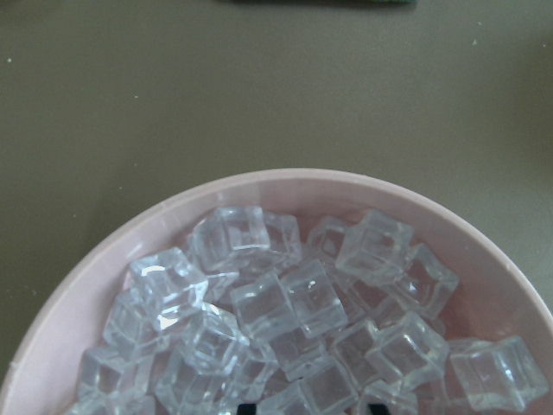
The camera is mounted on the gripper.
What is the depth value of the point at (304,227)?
The point at (304,227) sits about 18.6 cm away.
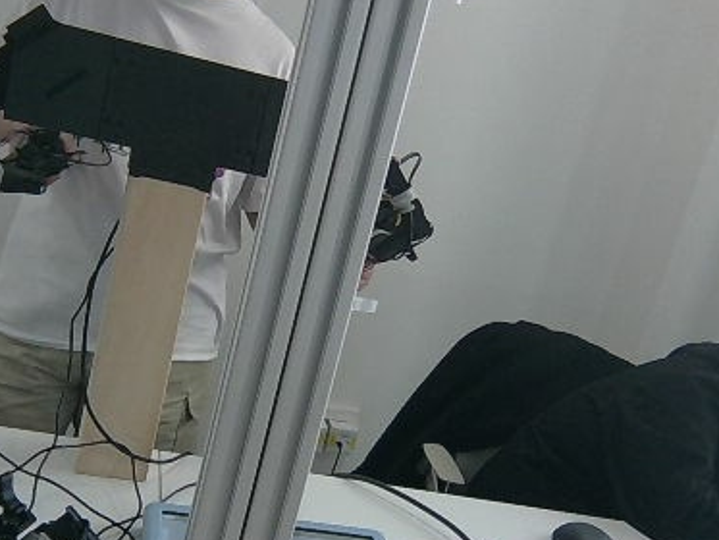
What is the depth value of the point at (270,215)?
The point at (270,215) sits about 49.5 cm away.
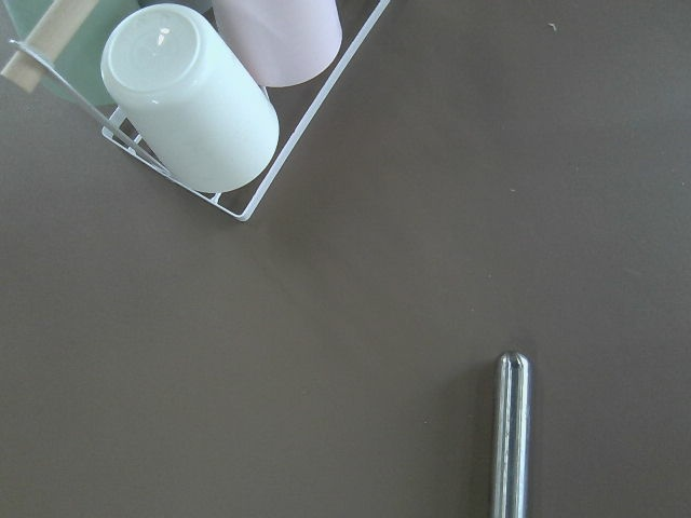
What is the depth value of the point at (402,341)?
The point at (402,341) sits about 36.4 cm away.
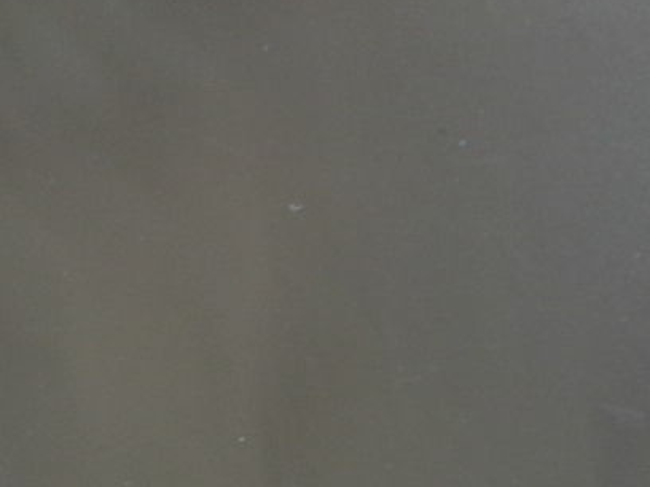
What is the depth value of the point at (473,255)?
The point at (473,255) sits about 21.1 cm away.
